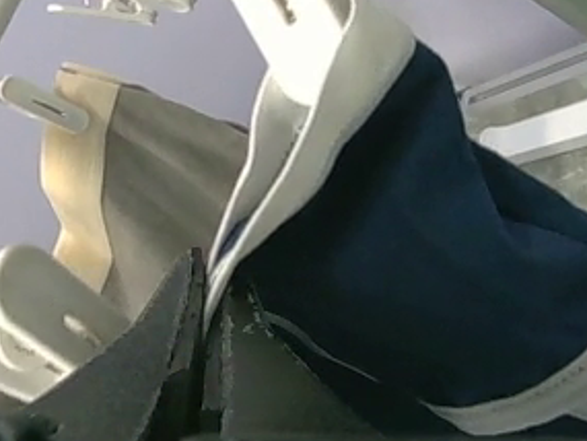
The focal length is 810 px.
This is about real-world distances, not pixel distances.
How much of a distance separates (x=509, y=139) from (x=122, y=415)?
645 mm

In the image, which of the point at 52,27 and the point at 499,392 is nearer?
the point at 499,392

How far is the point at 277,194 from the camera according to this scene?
0.438 feet

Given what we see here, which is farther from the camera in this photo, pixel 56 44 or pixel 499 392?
pixel 56 44

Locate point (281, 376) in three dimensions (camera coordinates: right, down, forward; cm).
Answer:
(-0.2, 1.7, 9.2)

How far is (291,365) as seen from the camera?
0.10 meters

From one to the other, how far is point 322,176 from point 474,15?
2.090 ft

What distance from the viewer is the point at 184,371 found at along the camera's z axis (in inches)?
3.67

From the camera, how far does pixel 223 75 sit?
72.0 centimetres

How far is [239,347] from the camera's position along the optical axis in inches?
3.96

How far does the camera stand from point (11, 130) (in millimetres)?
599

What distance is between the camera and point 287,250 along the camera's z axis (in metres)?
0.15

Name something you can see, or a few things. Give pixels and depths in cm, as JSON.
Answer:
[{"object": "underwear", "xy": [478, 238], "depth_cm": 16.1}]

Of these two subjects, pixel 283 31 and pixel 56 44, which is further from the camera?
pixel 56 44

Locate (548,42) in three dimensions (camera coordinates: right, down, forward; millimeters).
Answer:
(233, -164, 743)

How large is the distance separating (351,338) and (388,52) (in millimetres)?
55

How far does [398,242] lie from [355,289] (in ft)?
0.04

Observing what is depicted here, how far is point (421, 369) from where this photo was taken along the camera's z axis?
0.16 metres
